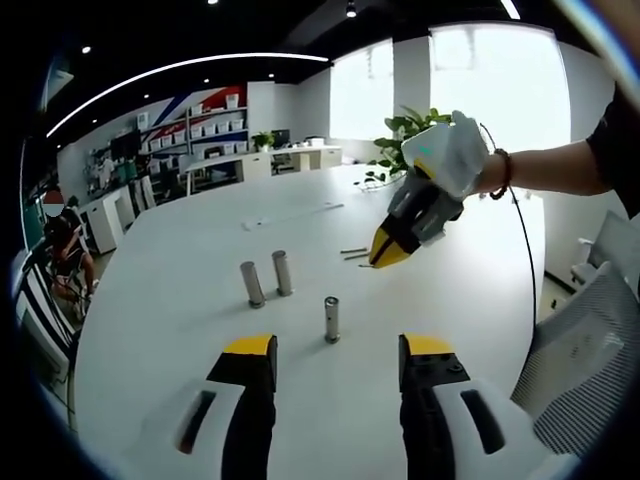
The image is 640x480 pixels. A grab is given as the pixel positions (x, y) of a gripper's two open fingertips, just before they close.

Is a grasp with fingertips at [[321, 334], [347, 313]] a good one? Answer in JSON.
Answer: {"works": true}

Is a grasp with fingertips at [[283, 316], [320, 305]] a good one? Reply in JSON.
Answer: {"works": false, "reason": "misses"}

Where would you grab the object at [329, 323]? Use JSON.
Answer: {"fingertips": [[317, 316], [347, 323]]}

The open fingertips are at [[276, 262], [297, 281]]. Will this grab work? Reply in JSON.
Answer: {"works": true}

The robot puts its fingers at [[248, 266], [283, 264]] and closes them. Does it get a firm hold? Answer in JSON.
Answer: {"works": false, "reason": "slips"}

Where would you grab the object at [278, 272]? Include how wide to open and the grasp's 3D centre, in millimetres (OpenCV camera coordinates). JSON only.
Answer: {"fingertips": [[267, 275], [296, 270]], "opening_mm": 41, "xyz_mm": [-70, 41, 283]}

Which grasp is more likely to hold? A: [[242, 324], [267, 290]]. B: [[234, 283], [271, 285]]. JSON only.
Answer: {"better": "B", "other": "misses"}

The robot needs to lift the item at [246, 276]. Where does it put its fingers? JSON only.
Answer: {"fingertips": [[237, 288], [266, 280]]}

